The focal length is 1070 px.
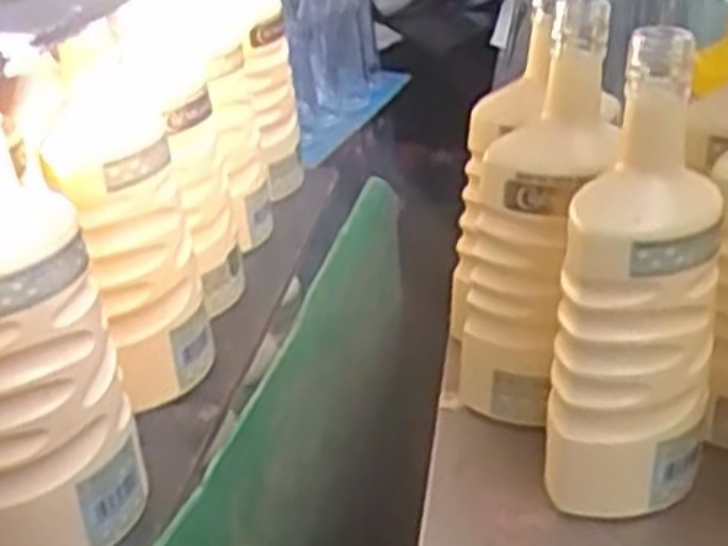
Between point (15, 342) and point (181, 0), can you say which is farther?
point (181, 0)

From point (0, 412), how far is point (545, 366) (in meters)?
0.307

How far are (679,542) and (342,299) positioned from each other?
339 millimetres

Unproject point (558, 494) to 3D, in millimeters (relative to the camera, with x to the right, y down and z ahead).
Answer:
(106, 121, 586)

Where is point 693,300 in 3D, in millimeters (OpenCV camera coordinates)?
(164, 14, 533)

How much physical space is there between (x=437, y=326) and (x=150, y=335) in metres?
1.195

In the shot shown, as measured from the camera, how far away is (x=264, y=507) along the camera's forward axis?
674mm

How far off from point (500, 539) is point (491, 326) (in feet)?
0.418

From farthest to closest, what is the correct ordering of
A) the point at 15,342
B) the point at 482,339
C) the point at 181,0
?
the point at 181,0 > the point at 482,339 > the point at 15,342

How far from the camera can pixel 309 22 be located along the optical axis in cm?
127.7

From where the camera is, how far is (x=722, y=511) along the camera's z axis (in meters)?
0.599

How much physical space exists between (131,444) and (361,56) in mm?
859

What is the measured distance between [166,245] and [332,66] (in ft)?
2.434

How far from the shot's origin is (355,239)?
862mm

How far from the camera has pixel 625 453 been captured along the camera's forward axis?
0.561m

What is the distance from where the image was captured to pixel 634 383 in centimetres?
54.5

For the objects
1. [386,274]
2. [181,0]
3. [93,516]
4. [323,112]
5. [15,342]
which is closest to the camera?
[15,342]

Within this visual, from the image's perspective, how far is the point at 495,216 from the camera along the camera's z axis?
603 millimetres

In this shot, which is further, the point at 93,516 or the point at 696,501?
the point at 696,501

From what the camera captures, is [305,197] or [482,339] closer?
[482,339]

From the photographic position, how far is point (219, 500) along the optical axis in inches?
23.98

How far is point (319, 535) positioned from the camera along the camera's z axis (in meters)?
0.777

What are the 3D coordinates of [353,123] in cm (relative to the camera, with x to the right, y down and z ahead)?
(-1.4, -19.0, 134.8)
